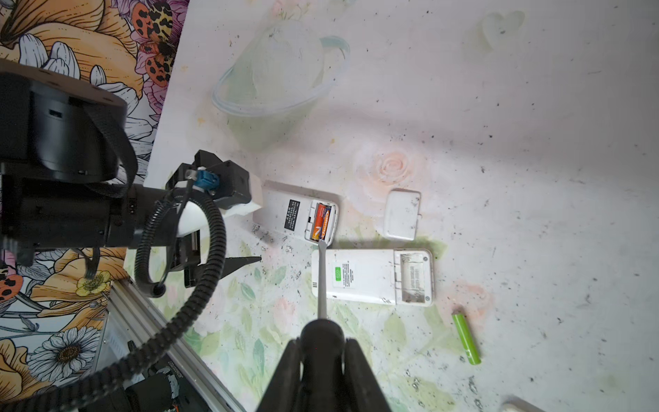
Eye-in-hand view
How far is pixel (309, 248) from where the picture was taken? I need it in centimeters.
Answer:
31.5
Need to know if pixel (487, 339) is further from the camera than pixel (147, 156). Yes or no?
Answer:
no
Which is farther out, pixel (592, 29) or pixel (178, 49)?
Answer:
pixel (178, 49)
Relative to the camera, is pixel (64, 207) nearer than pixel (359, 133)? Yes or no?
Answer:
yes
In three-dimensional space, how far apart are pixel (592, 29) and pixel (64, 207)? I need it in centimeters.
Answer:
45.5
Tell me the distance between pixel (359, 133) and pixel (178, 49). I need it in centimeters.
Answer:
48.2
